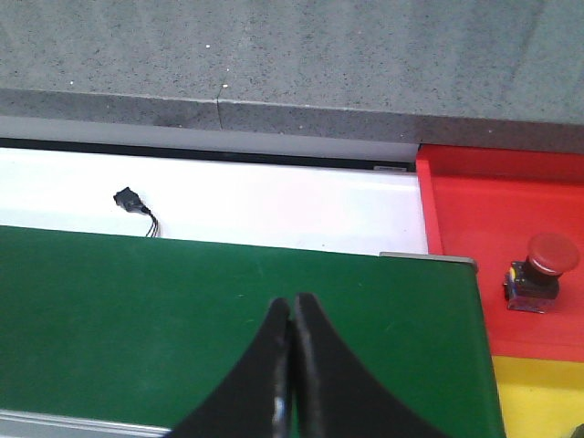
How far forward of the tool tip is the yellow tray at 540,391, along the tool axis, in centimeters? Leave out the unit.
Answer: 18.2
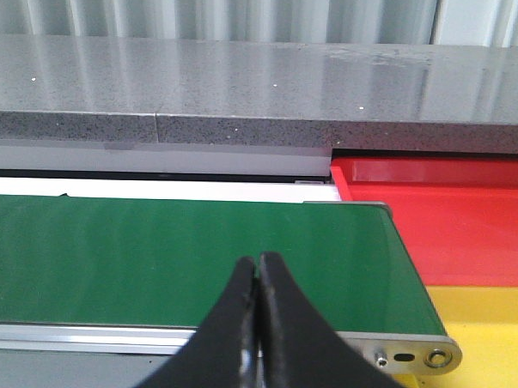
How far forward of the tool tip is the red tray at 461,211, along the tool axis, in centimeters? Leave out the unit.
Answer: 34.1
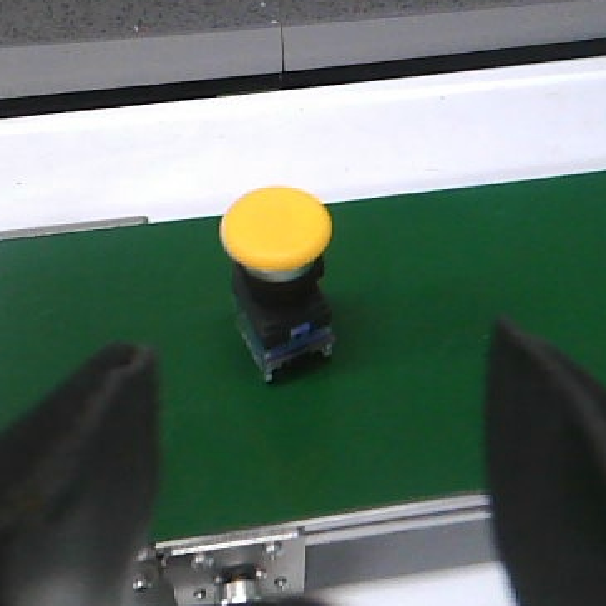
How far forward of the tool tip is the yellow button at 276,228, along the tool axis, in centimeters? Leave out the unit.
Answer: 16.0
